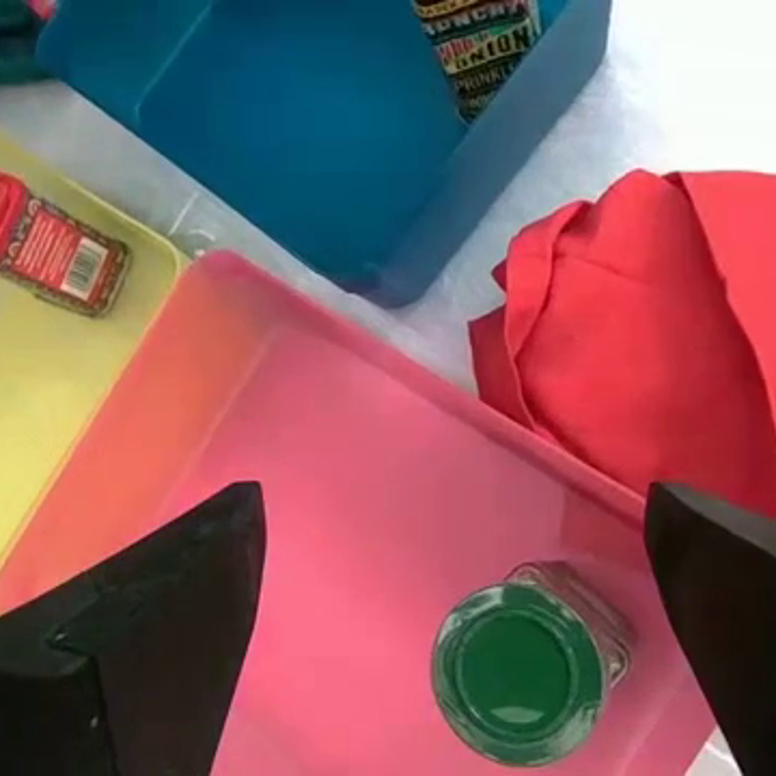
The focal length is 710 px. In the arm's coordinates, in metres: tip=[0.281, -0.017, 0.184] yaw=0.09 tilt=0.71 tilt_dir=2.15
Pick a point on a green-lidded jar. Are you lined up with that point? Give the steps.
Green-lidded jar: pixel (524, 669)
Spot straight below the gripper: (598, 551)
Gap right in the image ~ -0.008 m
Gap up in the image ~ -0.032 m
Image right, in the arm's axes = (cos(yaw), sin(yaw)) = (cos(0.09), sin(0.09)) = (0.996, 0.090)
Image up, in the arm's axes = (-sin(yaw), cos(yaw)) = (-0.090, 0.996)
Move = gap right * image right + gap up * image up = -0.008 * (0.996, 0.090) + (-0.032) * (-0.090, 0.996) = (-0.005, -0.033) m
New position = tip + move = (0.281, -0.017) + (-0.005, -0.033) = (0.276, -0.050) m
Length of the move = sqrt((-0.005)**2 + (-0.033)**2) = 0.033 m
Lined up (within 0.02 m)? 0.033 >= 0.02, so no
